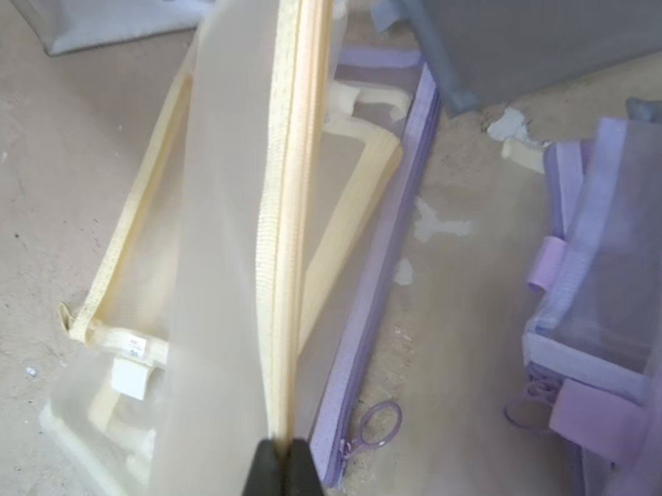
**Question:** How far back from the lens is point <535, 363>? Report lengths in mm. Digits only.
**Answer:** 179

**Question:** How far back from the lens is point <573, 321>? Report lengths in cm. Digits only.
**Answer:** 18.1

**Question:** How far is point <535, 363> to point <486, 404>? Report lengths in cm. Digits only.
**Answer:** 4.0

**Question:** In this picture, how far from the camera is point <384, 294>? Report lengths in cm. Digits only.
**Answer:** 23.1

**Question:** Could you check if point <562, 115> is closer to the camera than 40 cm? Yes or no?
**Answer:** Yes.

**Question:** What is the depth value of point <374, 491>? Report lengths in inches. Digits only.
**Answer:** 8.1

